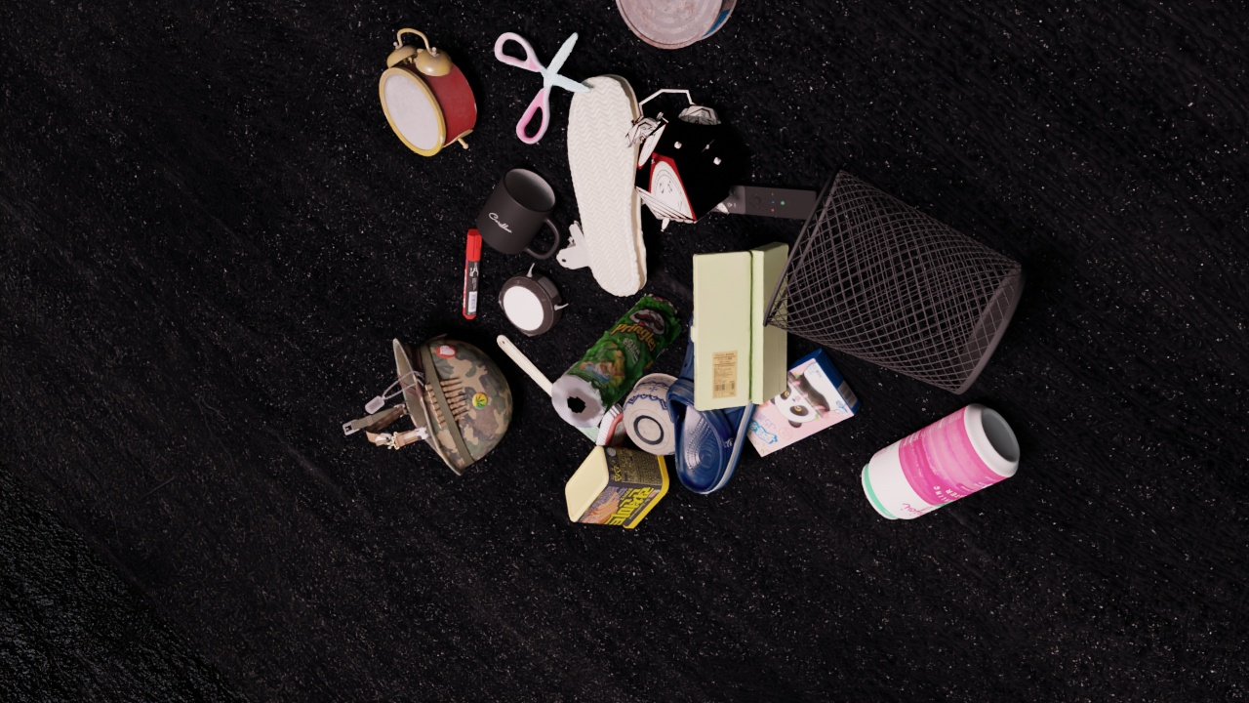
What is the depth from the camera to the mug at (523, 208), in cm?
118.5
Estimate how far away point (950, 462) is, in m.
0.990
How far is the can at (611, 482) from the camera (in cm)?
129.7
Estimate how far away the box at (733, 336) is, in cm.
104.1
